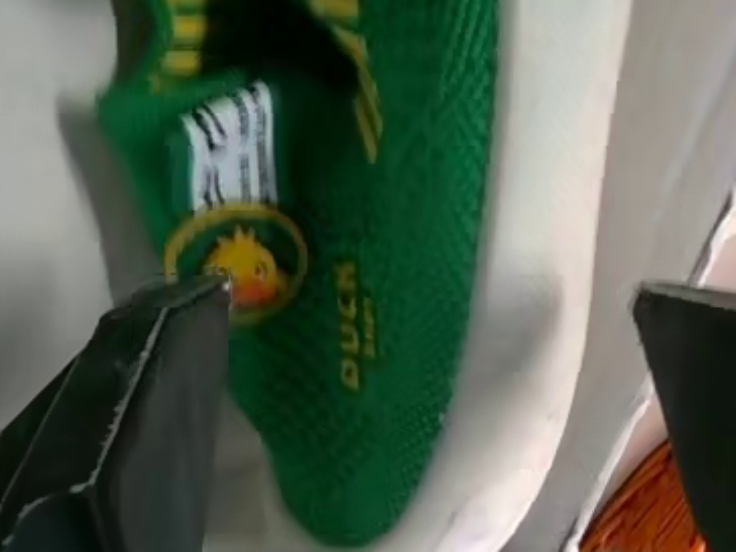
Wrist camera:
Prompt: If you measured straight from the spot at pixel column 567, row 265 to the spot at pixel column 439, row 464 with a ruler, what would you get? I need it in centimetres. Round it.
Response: ~4 centimetres

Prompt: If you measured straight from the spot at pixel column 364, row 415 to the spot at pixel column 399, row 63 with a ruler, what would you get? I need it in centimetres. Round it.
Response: ~6 centimetres

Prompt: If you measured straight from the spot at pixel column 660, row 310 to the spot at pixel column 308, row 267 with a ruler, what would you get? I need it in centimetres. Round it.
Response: ~5 centimetres

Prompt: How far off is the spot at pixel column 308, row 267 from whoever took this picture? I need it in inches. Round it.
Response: ~5 inches

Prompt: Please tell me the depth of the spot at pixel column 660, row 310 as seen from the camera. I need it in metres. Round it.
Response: ~0.10 metres

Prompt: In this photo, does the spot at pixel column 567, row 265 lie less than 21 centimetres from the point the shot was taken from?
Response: yes

